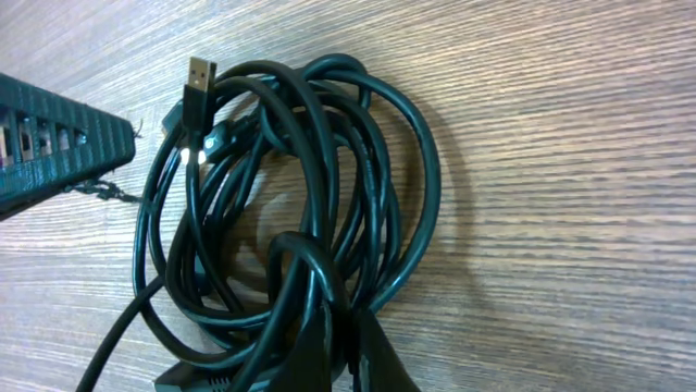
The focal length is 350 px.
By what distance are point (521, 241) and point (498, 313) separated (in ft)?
0.082

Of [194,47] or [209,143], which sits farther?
[194,47]

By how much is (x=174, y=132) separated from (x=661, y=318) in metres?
0.199

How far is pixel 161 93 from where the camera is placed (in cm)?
23.4

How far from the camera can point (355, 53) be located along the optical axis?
16.7 centimetres

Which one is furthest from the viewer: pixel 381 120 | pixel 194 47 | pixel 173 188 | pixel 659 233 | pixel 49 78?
pixel 49 78

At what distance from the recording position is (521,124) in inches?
4.95

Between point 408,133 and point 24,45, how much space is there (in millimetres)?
445

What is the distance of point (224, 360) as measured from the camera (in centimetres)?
13.3

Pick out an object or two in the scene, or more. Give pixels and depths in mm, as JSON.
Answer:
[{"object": "coil", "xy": [408, 163], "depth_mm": 142}]

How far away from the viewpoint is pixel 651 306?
0.099 meters

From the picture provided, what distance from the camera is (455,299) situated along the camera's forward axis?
0.124 meters

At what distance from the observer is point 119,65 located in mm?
268

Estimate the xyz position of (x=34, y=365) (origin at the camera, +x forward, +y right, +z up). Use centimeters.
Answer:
(23.3, -20.7, -11.3)

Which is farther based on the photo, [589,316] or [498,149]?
[498,149]

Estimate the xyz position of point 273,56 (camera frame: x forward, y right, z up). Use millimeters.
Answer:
(192, -39, 76)

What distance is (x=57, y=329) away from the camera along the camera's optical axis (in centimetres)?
23.1
